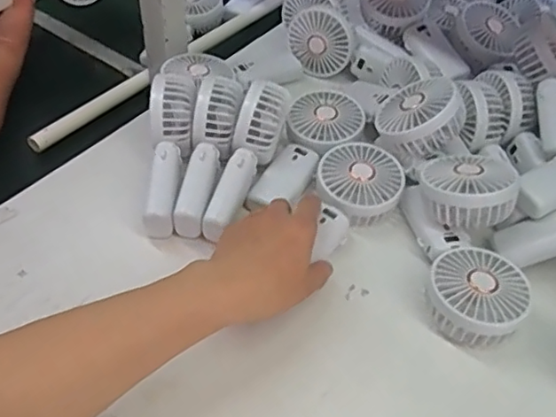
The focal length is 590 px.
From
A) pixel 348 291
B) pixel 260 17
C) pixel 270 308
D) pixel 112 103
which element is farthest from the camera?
pixel 260 17

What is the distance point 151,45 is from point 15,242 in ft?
0.927

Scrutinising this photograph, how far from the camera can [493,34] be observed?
2.528 ft

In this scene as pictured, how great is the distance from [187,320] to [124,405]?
4.43 inches

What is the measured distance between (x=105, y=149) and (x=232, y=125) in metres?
0.162

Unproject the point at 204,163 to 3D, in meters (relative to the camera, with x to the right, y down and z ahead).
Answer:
(-0.072, -0.045, 0.583)

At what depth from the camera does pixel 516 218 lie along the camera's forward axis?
59.1 centimetres

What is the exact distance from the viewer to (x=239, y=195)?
58.0 cm

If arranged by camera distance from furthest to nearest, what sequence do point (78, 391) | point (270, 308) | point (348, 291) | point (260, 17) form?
point (260, 17) → point (348, 291) → point (270, 308) → point (78, 391)

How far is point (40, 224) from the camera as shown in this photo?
584mm

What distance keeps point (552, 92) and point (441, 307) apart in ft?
0.967

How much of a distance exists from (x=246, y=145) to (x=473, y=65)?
0.355 meters

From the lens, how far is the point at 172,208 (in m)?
0.563

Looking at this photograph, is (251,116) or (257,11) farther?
(257,11)

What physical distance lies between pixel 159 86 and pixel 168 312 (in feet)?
0.959

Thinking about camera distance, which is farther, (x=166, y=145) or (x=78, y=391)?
(x=166, y=145)

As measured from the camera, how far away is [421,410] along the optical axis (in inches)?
19.15

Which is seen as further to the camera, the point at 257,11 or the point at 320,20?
the point at 257,11

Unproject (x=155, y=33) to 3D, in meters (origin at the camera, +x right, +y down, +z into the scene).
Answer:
(-0.144, -0.206, 0.694)

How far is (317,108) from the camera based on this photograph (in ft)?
2.201

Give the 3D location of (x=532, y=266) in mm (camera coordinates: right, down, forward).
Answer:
(246, 57, 578)

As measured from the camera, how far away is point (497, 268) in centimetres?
54.0

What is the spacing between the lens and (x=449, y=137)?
1.983ft
